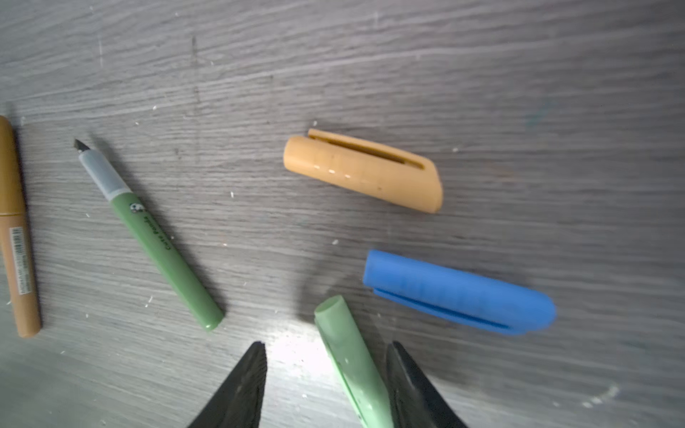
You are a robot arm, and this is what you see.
Input: Which way should a virtual pan shift the view, right or left, so that the blue cap at (456, 293) drifts toward the centre?
Output: right
Input: If the light green cap at (348, 359) and the blue cap at (456, 293) were accidentally swapped, on which side of the blue cap at (456, 293) would the light green cap at (348, 359) then be, right or left?
Output: right
